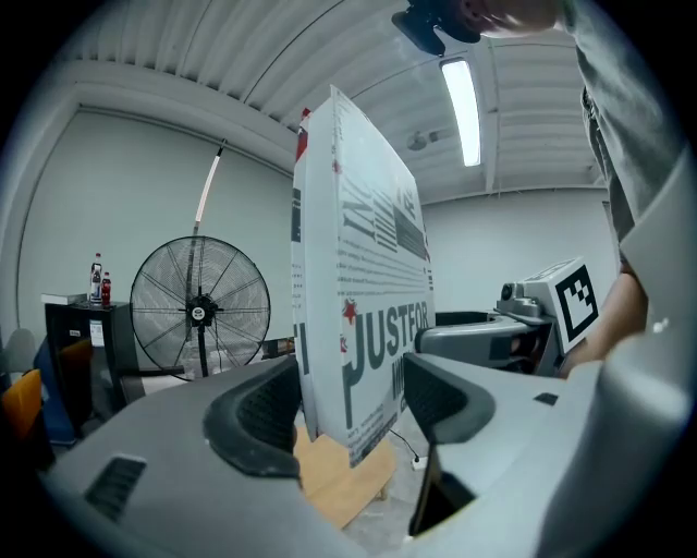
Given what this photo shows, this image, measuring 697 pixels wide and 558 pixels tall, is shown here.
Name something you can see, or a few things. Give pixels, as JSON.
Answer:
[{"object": "book", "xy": [364, 283]}, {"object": "seat", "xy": [339, 484]}, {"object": "standing fan", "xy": [199, 311]}]

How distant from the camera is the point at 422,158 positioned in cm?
167.8

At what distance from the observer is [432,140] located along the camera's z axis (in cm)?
137.4

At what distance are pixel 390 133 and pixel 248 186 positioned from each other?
59.89 inches

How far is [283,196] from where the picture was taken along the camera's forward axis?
158.8 cm

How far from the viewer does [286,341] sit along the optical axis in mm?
1644

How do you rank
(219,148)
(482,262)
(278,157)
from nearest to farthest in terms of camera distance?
(219,148)
(278,157)
(482,262)

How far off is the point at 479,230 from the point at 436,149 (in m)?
1.309

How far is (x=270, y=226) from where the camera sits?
1501mm

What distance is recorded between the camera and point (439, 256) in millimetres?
2280

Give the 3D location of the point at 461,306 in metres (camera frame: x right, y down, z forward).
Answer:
(1.643, 0.433, 2.105)

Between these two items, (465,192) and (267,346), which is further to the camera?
(465,192)

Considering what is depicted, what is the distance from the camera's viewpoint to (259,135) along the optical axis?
3.644 ft

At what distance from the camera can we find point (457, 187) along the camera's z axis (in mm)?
2095

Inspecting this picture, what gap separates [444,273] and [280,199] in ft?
7.750

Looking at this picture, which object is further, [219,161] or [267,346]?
[267,346]

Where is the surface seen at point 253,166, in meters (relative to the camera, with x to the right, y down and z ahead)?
(-0.926, -1.083, 1.294)

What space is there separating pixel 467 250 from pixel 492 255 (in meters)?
0.382
